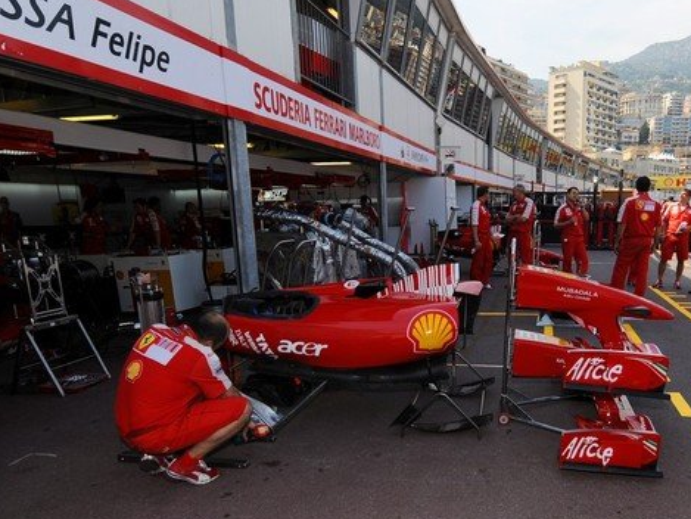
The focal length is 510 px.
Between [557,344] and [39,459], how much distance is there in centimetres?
373

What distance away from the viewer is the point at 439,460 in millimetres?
3405

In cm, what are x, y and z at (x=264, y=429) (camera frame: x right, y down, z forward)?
(-53, 124, 396)

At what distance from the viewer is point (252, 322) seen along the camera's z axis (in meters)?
4.32

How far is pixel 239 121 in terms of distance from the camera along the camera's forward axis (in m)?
6.18

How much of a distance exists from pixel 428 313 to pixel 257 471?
61.3 inches

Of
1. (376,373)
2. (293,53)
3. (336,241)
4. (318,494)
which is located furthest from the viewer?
(293,53)

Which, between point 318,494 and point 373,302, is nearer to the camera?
point 318,494

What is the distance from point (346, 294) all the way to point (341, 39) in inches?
273

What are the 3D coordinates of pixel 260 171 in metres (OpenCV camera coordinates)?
(-1.96, -2.21, 13.94)

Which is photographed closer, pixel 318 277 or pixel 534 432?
pixel 534 432

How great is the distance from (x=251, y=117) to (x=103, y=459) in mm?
3783

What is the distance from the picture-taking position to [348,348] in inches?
157

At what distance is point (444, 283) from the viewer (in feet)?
20.8

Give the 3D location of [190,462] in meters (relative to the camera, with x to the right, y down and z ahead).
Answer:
(-0.91, 1.27, 3.52)

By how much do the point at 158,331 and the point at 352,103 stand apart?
24.2 ft

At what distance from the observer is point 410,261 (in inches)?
241

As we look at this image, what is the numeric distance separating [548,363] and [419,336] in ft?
3.22

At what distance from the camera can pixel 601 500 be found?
270 cm

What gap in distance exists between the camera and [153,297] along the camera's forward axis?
5.53 metres

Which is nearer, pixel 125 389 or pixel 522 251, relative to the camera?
pixel 125 389

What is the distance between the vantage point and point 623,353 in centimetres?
316

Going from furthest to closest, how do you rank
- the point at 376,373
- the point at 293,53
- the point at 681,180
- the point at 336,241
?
the point at 681,180 → the point at 293,53 → the point at 336,241 → the point at 376,373
